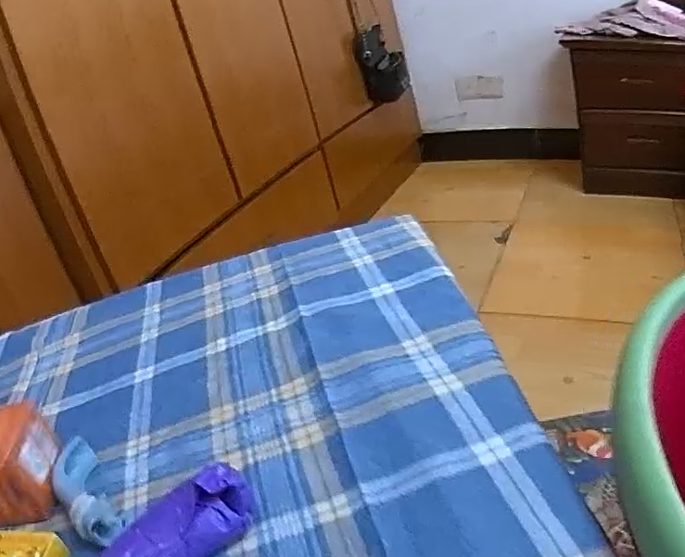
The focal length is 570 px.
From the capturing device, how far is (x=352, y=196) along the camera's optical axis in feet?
5.691

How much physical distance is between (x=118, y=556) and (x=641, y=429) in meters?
0.191

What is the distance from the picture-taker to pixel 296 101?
4.714ft

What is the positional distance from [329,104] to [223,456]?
1460 millimetres

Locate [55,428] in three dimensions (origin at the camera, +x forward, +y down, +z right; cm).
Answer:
(30.2, 8.2, -17.2)

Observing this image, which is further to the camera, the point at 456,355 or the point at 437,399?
the point at 456,355

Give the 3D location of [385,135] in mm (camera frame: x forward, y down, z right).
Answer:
(1934, -496, 143)

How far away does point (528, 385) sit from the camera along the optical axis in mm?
1051

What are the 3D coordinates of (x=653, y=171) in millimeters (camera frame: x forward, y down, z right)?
(1596, -378, 960)

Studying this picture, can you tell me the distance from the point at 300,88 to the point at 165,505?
138.9 cm

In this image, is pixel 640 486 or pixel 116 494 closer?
pixel 640 486

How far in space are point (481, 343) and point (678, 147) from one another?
5.367 feet

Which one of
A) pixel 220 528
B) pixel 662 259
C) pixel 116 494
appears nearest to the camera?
pixel 220 528

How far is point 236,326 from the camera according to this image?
0.350 m

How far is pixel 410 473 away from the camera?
0.212 m

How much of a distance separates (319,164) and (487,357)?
1331 mm

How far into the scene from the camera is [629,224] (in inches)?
59.69

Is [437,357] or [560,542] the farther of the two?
[437,357]

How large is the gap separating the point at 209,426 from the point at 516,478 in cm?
14.9

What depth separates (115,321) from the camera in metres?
0.405

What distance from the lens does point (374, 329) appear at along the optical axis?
30.7cm

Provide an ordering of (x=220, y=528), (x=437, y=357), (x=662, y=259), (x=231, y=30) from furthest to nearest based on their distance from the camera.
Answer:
(x=662, y=259) → (x=231, y=30) → (x=437, y=357) → (x=220, y=528)

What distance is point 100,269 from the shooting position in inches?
36.13
